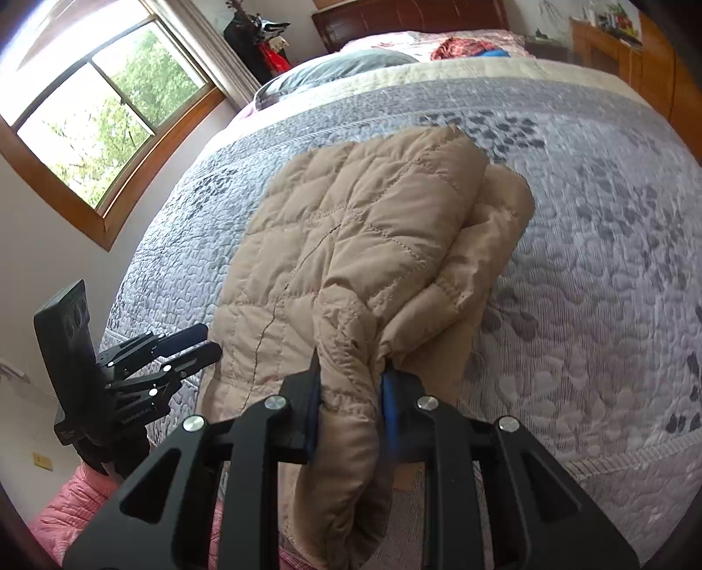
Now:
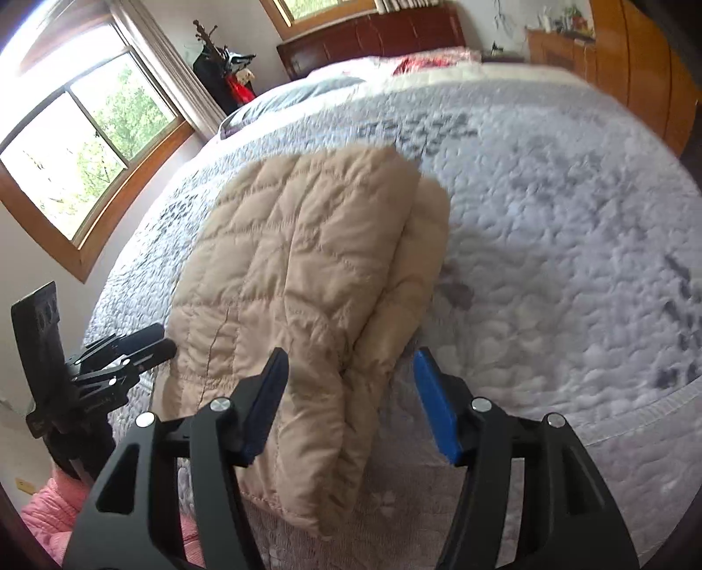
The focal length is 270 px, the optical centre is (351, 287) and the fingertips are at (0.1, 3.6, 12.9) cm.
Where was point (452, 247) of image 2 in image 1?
[521, 274]
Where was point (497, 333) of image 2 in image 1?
[553, 367]
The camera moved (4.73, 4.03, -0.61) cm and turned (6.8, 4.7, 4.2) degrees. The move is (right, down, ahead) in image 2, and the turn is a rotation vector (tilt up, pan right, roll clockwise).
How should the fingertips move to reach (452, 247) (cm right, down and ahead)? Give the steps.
Match in image 1: (521, 274)
Lens distortion: noticeable, but triangulation still works here
With the camera's turn undone = (521, 274) rotated by (-6.8, -4.7, -4.2) degrees = (491, 295)
Shift in y = 295 - 247 = 48 px
Pixels from centre = 295 - 287 = 8 px
Depth = (focal length * move down - pixels from centre * move ahead) / shift = (270 * 4.03 - 8 * (-0.61)) / 48 = (1088.1 - (-4.88)) / 48 = 1092.98 / 48 = 22.8 cm
Right of the camera ~ 9.0 cm
Down from the camera ~ -3.6 cm
From the fingertips = (right, down, depth) - fingertips = (9.0, -3.6, 22.8) - (0.1, 3.6, 12.9) = (8.9, -7.2, 9.9) cm
Is that point where the fingertips would close? no
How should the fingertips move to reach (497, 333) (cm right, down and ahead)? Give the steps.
Match in image 1: (553, 367)
Lens distortion: too large to triangulate
Depth ~ 18.2 cm
Right of the camera ~ 11.2 cm
Down from the camera ~ 3.5 cm
From the fingertips = (right, down, depth) - fingertips = (11.2, 3.5, 18.2) - (0.1, 3.6, 12.9) = (11.1, -0.1, 5.3) cm
Is that point where the fingertips would close? no
